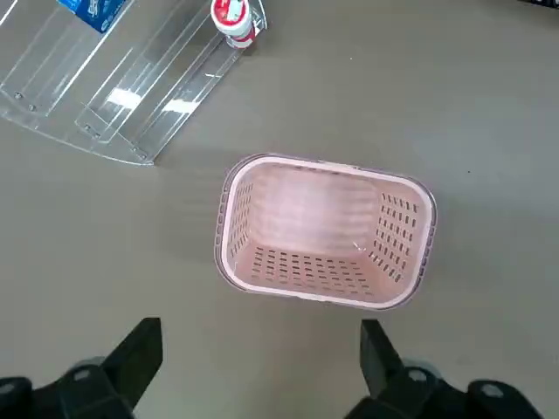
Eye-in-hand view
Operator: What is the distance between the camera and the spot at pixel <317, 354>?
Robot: 70 cm
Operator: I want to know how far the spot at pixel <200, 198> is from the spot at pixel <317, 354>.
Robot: 40 cm
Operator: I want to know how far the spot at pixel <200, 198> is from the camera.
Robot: 63 cm
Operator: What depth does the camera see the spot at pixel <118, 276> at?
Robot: 66 cm
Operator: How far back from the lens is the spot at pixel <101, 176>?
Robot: 62 cm
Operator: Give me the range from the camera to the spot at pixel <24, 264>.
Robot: 65 cm
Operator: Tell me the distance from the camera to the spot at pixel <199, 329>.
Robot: 68 cm
